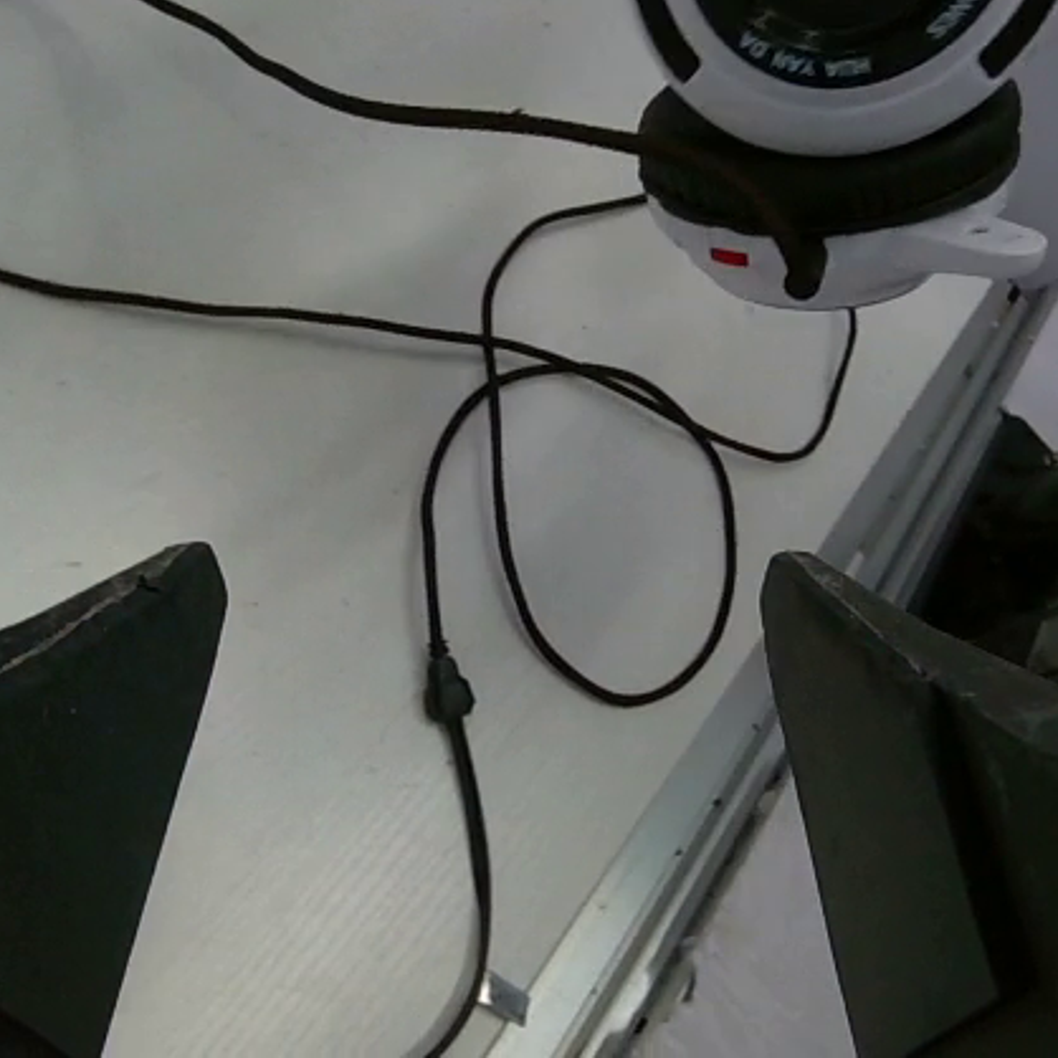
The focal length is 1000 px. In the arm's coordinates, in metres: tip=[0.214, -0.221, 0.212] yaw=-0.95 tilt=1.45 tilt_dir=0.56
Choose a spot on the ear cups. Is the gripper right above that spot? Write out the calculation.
Ear cups: at (846, 21)
Going straight down, the gripper lands at: (191, 815)
Error right in the picture ≈ 0.057 m
Error up in the picture ≈ 0.118 m
Picture right, in the arm's axes = (cos(yaw), sin(yaw)) = (cos(-0.95), sin(-0.95)) = (0.582, -0.813)
Picture up, in the arm's axes = (-sin(yaw), cos(yaw)) = (0.813, 0.582)
Move = error right × picture right + error up × picture up = 0.057 × (0.582, -0.813) + 0.118 × (0.813, 0.582) = (0.129, 0.022) m
Goal = tip + move = (0.214, -0.221) + (0.129, 0.022) = (0.343, -0.199) m
Distance to move = √(0.129² + 0.022²) = 0.131 m
Lined up (within 0.02 m)? 0.131 ≥ 0.02, so no
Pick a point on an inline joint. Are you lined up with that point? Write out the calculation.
Inline joint: at (446, 692)
Going straight down, the gripper lands at: (191, 815)
Error right in the picture ≈ 0.077 m
Error up in the picture ≈ 0.048 m
Picture right, in the arm's axes = (cos(yaw), sin(yaw)) = (cos(-0.95), sin(-0.95)) = (0.582, -0.813)
Picture up, in the arm's axes = (-sin(yaw), cos(yaw)) = (0.813, 0.582)
Move = error right × picture right + error up × picture up = 0.077 × (0.582, -0.813) + 0.048 × (0.813, 0.582) = (0.084, -0.035) m
Goal = tip + move = (0.214, -0.221) + (0.084, -0.035) = (0.298, -0.256) m
Distance to move = √(0.084² + (-0.035)²) = 0.091 m
Lined up (within 0.02 m)? 0.091 ≥ 0.02, so no
